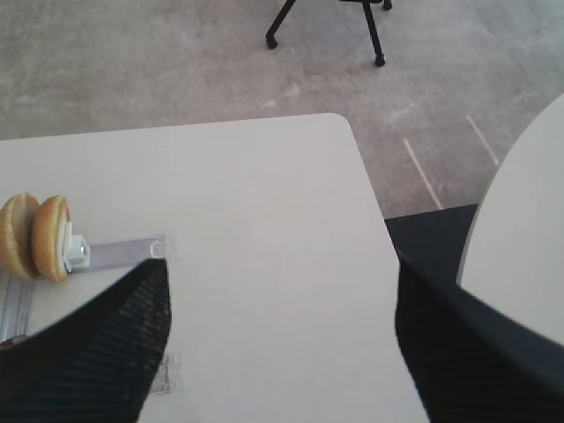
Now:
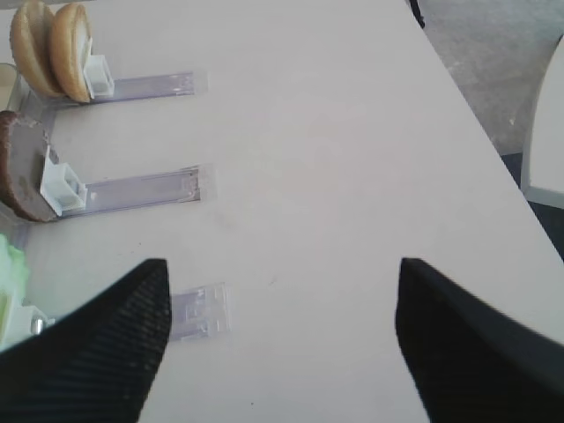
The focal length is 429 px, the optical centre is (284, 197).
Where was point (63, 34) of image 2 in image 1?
[47, 242]
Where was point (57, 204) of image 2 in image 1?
hidden
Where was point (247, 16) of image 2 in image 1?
[216, 166]
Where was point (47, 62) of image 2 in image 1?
[29, 257]
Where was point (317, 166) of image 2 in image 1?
[273, 354]
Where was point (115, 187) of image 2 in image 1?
hidden
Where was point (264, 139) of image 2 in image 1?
[227, 320]
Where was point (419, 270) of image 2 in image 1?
on the gripper
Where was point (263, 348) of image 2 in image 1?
out of view
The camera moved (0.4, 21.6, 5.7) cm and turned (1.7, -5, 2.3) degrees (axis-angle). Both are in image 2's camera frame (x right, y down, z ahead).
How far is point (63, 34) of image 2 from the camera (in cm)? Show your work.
In image 1: (47, 242)
Lens distortion: small
Corrected for the turn = (47, 242) rotated by (-1.7, 5, -2.3) degrees = (95, 261)
Shift in y = 261 - 34 = 227 px
Pixels from centre = 261 - 197 = 64 px
Depth = (focal length × move down - pixels from centre × move ahead) / shift = (429 × 21.6 - 64 × 5.7) / 227 = (9266.4 - 364.8) / 227 = 8901.6 / 227 = 39.2 cm
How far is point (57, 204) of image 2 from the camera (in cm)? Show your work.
In image 1: hidden, so can't triangulate
Estimated depth ≈ 36.9 cm
